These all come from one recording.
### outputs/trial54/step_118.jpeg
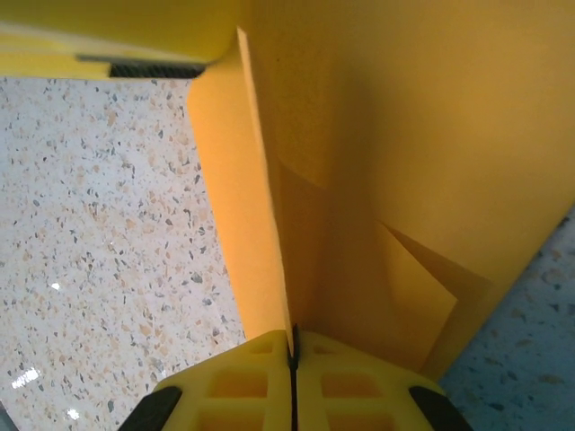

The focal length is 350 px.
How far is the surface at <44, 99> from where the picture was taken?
5.6 in

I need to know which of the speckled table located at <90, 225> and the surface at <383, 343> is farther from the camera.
the speckled table located at <90, 225>

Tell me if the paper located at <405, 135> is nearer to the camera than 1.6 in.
no

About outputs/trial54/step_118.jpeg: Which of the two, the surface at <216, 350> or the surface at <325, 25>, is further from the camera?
the surface at <216, 350>

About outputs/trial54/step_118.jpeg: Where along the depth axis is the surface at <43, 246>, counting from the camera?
5.9 in

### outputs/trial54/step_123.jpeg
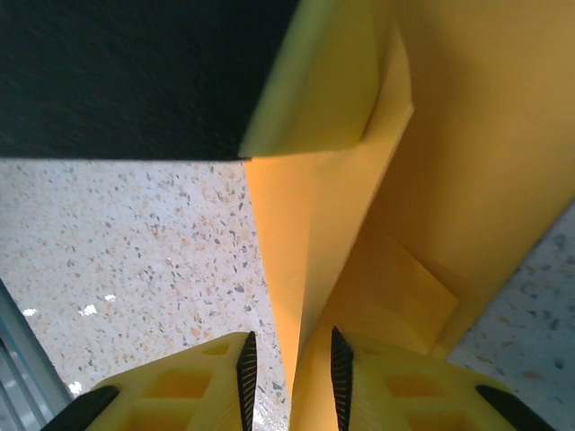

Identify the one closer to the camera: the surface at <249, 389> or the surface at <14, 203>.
the surface at <249, 389>

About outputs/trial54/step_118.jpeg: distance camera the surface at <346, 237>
3.4 in

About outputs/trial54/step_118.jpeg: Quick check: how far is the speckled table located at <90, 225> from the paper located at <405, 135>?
4.6 in

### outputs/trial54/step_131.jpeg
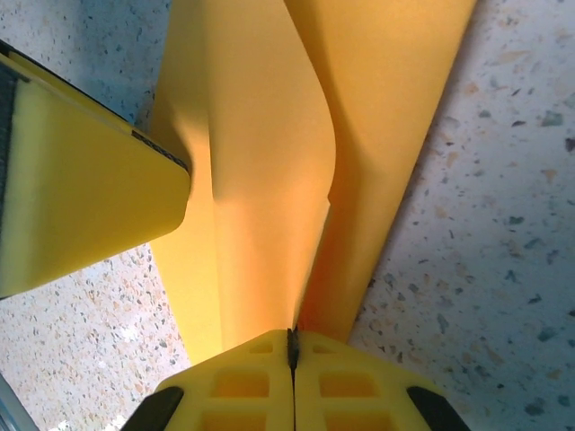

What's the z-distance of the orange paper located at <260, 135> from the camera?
3.6 in

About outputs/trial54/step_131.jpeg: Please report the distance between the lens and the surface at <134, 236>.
3.1 in

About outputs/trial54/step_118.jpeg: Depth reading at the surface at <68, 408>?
6.0 in

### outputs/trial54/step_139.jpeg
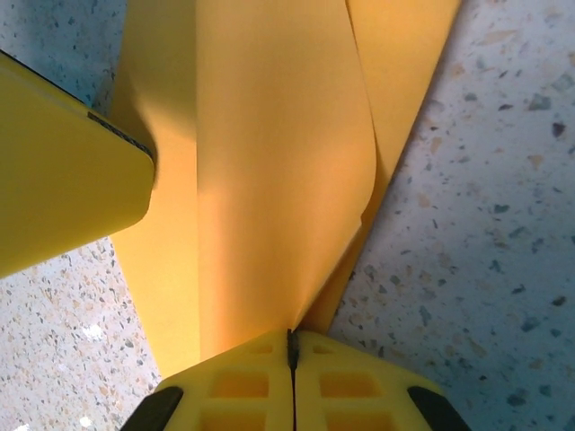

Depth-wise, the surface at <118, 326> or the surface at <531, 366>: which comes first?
the surface at <531, 366>

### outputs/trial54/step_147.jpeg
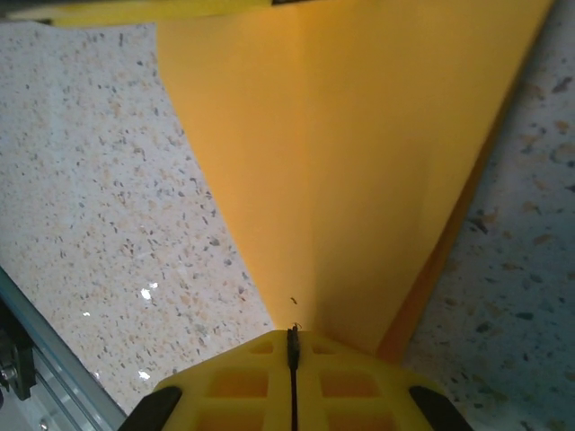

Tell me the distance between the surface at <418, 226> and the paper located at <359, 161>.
0.7 in

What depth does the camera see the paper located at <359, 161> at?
3.0 in

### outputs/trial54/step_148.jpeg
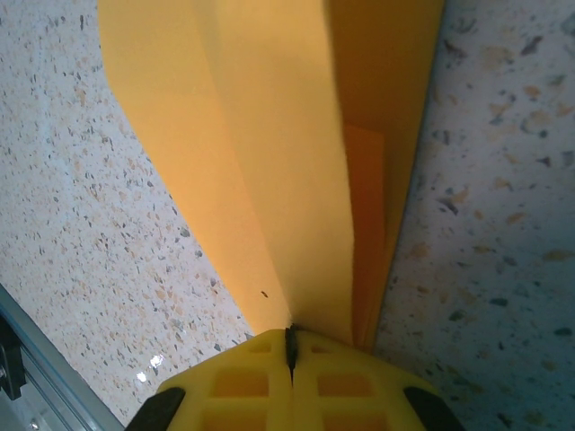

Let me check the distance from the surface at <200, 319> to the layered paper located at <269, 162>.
2.6 in

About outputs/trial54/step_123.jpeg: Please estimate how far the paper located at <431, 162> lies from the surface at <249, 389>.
3.0 in

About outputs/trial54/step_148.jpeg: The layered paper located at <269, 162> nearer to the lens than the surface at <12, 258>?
yes

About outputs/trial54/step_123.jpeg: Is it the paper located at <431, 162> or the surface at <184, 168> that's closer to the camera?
the paper located at <431, 162>

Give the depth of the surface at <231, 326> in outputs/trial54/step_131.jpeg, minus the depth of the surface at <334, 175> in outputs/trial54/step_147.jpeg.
1.0 in

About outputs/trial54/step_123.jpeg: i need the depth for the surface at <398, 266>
4.0 in

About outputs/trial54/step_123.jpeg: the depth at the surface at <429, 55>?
3.7 in

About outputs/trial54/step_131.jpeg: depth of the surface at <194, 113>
4.3 in

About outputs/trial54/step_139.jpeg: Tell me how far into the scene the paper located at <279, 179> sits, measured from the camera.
3.3 in

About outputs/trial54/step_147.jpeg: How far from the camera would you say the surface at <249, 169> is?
3.8 in

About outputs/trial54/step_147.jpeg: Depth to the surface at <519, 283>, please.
2.6 in

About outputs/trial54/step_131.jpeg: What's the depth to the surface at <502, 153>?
2.8 in

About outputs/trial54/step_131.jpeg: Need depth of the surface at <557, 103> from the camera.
2.6 in

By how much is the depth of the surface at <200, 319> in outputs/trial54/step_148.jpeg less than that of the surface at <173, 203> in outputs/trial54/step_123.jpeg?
1.4 in

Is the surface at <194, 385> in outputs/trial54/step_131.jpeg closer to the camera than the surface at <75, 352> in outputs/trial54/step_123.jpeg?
yes

